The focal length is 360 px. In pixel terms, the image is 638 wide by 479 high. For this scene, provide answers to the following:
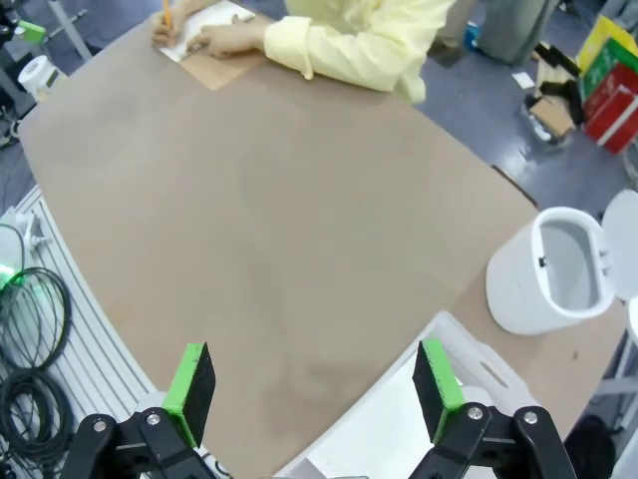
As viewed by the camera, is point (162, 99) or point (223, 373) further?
point (162, 99)

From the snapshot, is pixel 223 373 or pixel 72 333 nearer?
pixel 223 373

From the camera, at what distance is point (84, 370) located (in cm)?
56.9

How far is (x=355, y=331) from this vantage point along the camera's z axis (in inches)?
18.08

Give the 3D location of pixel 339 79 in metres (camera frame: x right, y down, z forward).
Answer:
(0.032, -0.295, 0.582)

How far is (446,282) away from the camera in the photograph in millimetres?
479

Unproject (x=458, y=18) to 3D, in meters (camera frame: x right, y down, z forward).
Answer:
(0.743, -1.249, 1.579)

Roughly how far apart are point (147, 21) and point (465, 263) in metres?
0.890

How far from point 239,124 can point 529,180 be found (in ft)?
5.044

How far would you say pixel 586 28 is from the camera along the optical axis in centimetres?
211.1

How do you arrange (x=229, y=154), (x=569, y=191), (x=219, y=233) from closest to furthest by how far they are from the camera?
(x=219, y=233), (x=229, y=154), (x=569, y=191)

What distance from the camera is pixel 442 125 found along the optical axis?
65.30 inches

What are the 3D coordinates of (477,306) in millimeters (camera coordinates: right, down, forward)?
(217, 80, 466)

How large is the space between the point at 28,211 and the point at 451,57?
2148 mm

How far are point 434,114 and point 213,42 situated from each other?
1.366m

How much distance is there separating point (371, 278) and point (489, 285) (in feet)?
0.545

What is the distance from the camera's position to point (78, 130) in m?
0.585

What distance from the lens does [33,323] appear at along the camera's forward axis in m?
0.598

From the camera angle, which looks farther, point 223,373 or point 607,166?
point 607,166

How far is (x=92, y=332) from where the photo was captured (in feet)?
1.945

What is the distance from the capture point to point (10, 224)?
2.159 ft

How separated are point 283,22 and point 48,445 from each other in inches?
36.63

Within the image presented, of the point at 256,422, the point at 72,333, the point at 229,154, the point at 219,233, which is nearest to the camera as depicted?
the point at 256,422
